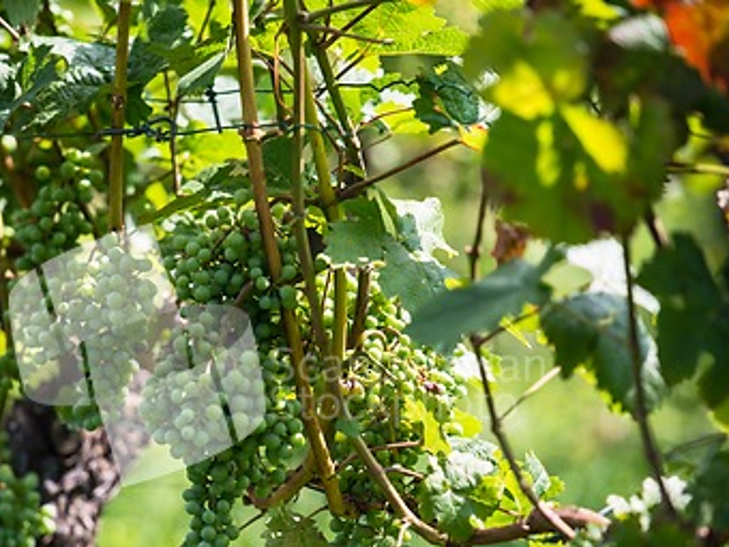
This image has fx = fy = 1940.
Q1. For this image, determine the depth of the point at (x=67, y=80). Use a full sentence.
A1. The distance from the camera to the point at (x=67, y=80) is 1.48 m.

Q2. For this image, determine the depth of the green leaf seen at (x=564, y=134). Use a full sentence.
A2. The distance from the camera to the green leaf seen at (x=564, y=134) is 1.13 m.

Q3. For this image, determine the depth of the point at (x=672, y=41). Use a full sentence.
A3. The distance from the camera to the point at (x=672, y=41) is 1.14 m.

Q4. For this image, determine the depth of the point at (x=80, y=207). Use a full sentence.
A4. The distance from the camera to the point at (x=80, y=207) is 1.63 m.

